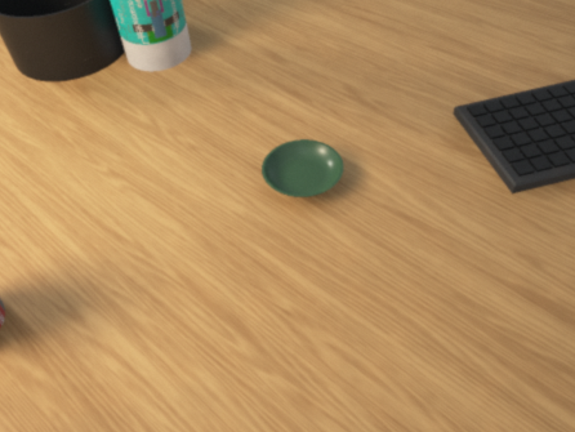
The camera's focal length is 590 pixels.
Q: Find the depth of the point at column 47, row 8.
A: Depth: 0.849 m.
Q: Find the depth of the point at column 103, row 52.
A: Depth: 0.769 m.
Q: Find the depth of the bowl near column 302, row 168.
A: Depth: 0.632 m.
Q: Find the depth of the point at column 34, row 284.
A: Depth: 0.554 m.
